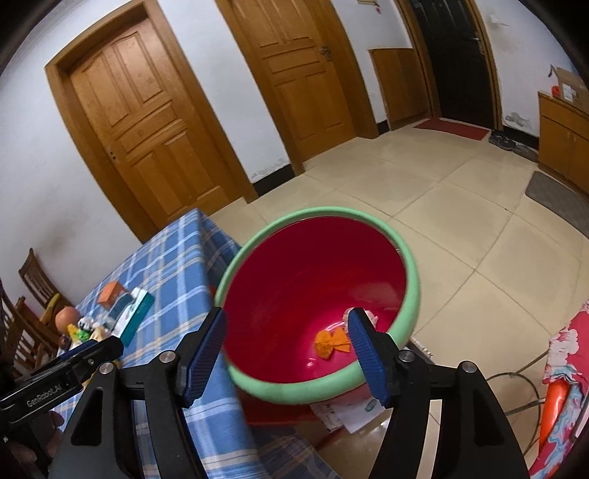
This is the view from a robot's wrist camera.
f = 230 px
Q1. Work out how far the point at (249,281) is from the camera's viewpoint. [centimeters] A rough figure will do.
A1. Maybe 33 cm.

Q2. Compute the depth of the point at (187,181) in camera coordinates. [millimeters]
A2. That's 1649 mm.

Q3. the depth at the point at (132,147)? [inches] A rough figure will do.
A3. 52 in.

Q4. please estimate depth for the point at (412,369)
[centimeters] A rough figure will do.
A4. That's 6 cm.

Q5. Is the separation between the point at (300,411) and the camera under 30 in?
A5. Yes.

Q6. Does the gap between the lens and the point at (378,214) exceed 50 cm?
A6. Yes.

